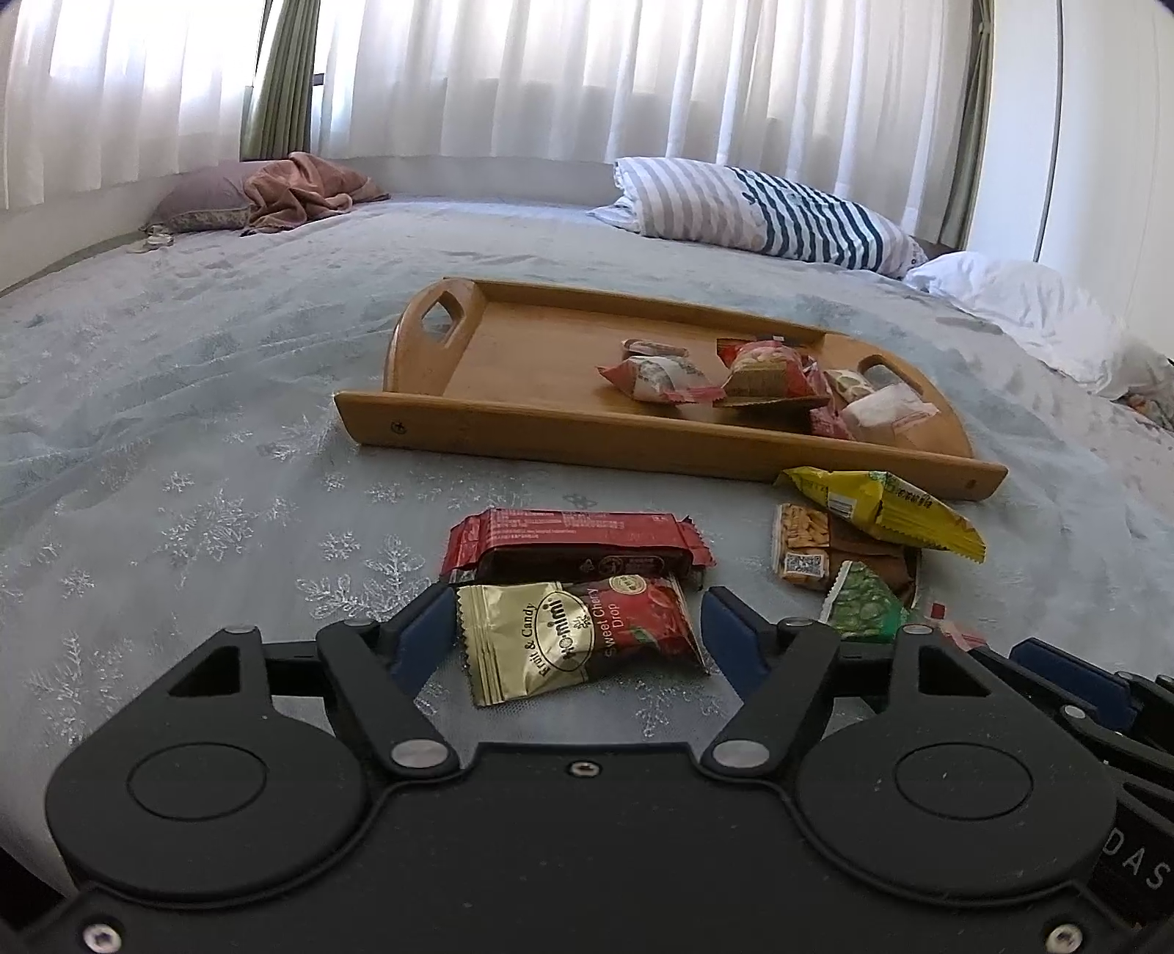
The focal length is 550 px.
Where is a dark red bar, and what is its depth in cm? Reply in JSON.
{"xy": [573, 547], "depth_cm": 17.5}
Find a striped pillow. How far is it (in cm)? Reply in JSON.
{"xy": [771, 206], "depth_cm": 122.3}
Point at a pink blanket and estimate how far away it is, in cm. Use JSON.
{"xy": [301, 188], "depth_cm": 101.5}
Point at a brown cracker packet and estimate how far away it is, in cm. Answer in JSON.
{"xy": [804, 547], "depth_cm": 20.2}
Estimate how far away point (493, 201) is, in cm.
148.2
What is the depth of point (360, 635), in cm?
9.7
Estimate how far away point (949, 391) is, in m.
0.401
